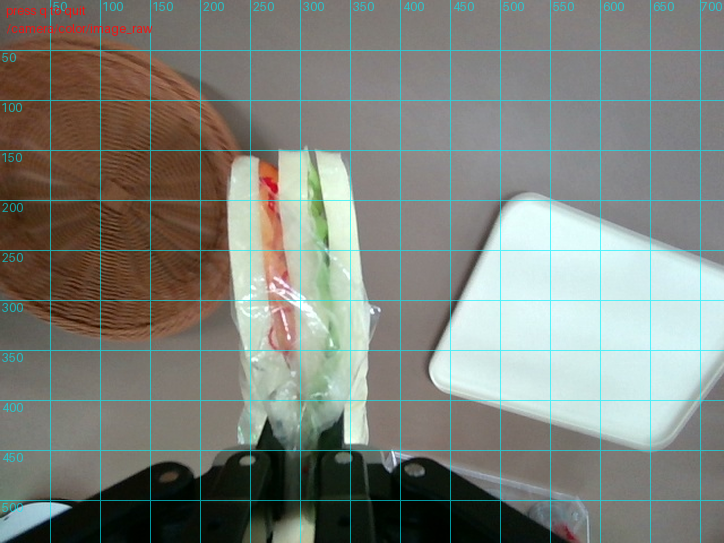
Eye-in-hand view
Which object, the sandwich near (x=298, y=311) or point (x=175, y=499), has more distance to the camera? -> I'd go with the sandwich near (x=298, y=311).
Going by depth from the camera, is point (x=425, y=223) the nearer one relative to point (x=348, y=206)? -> no
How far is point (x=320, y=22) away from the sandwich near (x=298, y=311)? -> Estimated: 38.6 cm.
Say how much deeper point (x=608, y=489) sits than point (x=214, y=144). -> Estimated 24.1 cm.
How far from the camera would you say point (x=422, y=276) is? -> 52.1 cm from the camera.
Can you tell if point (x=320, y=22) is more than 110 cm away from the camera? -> no
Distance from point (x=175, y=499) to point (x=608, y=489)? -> Roughly 73.1 cm.
